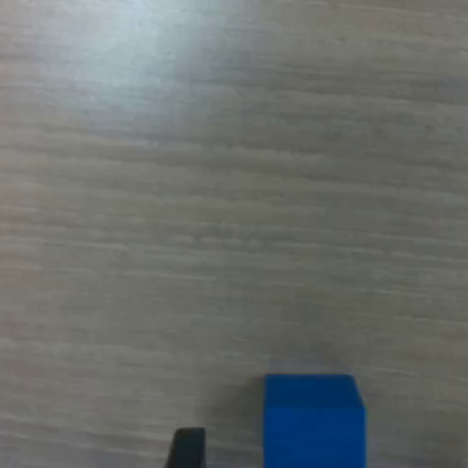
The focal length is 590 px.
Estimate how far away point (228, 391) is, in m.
0.174
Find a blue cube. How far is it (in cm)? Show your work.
Position in the image: (314, 418)
Edge pixels: (263, 421), (366, 421)
Size in pixels = 366 - 263 = 103 px
Actual size ~ 2.5 cm
Depth = focal length * actual size / size in pixels = 590 * 2.5 / 103 = 14.3 cm
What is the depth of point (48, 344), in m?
0.174
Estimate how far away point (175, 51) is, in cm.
16.6
